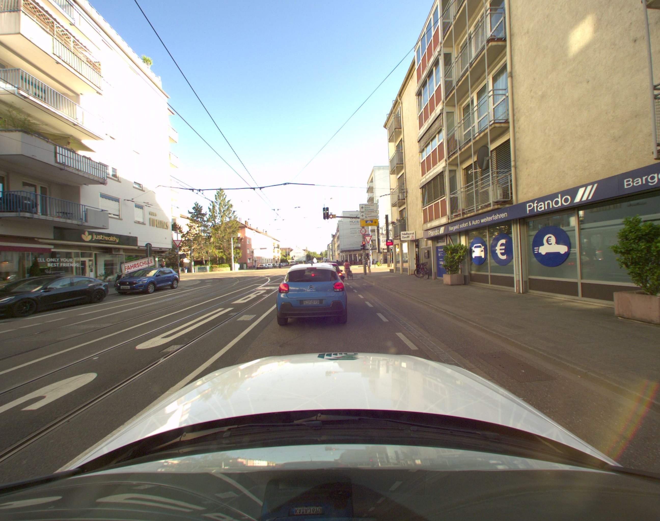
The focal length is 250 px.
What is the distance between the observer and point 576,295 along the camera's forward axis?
653 cm

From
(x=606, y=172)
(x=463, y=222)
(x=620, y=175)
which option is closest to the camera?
(x=620, y=175)

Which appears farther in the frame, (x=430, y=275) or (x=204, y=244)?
(x=204, y=244)

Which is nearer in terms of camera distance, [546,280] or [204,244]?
[546,280]

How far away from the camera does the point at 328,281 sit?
5.85 m

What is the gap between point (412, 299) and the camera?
8.98 metres

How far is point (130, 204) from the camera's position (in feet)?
63.1

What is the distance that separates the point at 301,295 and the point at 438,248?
1105 centimetres

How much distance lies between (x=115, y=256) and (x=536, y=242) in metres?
26.6

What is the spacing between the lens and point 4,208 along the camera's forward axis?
40.9 ft

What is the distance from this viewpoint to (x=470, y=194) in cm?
989

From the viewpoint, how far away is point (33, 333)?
20.3ft

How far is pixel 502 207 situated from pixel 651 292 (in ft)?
14.0

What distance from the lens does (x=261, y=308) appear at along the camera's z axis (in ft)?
26.9

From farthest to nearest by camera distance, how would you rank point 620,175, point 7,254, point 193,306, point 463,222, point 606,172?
point 7,254
point 463,222
point 193,306
point 606,172
point 620,175

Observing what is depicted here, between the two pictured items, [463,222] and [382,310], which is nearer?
[382,310]

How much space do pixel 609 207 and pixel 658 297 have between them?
426 cm

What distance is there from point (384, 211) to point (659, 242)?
59691mm

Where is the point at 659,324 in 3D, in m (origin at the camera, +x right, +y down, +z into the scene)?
(5.64, 1.12, 4.29)

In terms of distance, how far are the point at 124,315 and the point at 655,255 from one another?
13.1 metres

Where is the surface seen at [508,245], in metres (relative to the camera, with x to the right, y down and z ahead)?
(6.25, -0.48, 8.87)

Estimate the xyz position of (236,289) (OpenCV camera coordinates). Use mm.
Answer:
(-5810, 1757, 14635)

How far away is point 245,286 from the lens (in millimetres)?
15756
